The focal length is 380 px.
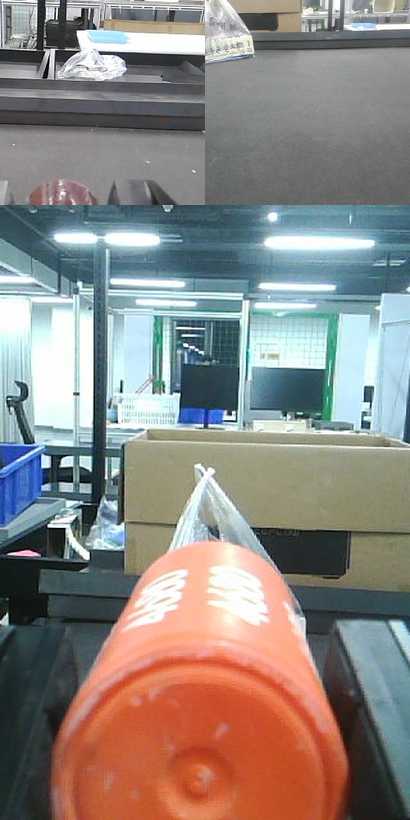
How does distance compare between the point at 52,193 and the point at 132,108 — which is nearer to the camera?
the point at 52,193

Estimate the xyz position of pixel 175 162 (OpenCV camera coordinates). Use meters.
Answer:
(0.153, 0.126, 0.823)

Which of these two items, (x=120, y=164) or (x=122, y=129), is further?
(x=122, y=129)

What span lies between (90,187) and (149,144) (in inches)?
9.16

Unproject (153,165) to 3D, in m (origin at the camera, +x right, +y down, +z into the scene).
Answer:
(0.104, 0.132, 0.801)

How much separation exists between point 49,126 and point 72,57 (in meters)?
0.745

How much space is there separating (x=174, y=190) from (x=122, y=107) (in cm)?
27.0

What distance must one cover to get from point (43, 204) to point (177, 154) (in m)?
0.781

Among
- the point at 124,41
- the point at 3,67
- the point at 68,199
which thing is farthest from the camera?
the point at 124,41

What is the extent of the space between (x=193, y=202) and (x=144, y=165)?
133 mm

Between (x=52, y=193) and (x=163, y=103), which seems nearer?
(x=52, y=193)

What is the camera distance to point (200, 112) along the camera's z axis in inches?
37.81

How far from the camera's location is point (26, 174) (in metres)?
0.725

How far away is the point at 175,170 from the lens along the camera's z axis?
2.604 ft

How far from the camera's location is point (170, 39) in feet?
7.244

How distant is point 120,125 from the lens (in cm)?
95.1

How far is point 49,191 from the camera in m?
0.108

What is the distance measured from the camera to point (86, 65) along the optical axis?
5.128 feet

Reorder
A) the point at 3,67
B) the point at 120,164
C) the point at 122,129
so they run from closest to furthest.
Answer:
1. the point at 120,164
2. the point at 122,129
3. the point at 3,67

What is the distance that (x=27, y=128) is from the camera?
90.8 centimetres

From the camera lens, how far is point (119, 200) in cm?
9.9

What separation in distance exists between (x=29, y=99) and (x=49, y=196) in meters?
0.818

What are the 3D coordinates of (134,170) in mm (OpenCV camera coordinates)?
(64, 139, 775)
